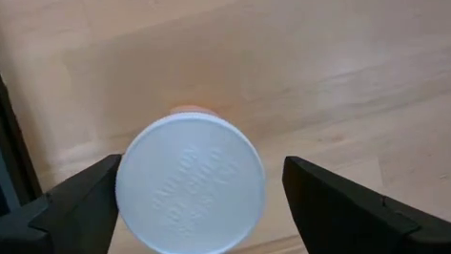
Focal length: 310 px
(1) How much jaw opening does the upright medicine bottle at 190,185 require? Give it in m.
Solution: approximately 0.044 meters
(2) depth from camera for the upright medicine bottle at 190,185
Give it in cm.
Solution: approximately 9.0 centimeters
